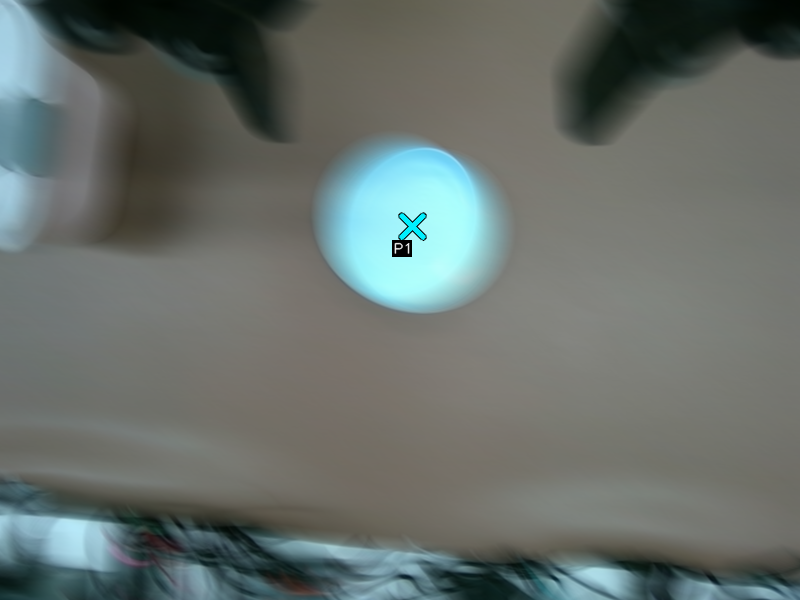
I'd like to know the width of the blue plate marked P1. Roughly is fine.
Approximately 19 centimeters
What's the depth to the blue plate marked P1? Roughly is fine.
Approximately 56 centimeters
